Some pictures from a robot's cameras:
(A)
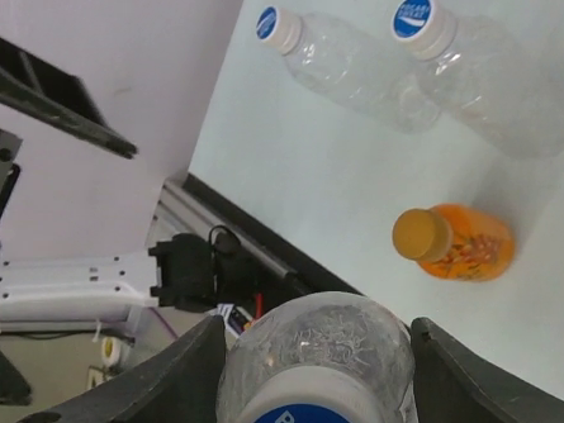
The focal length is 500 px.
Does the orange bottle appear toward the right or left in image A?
right
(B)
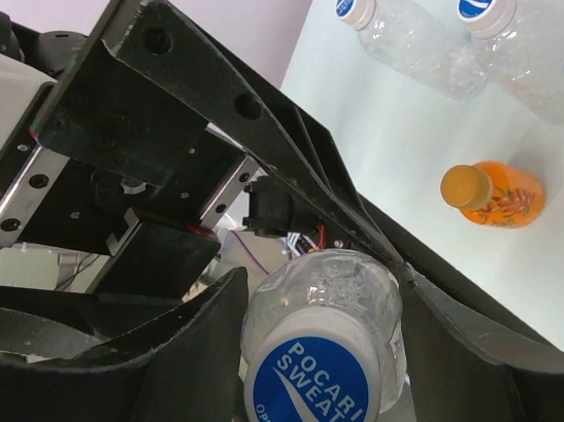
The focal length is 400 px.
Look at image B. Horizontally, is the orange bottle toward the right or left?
right
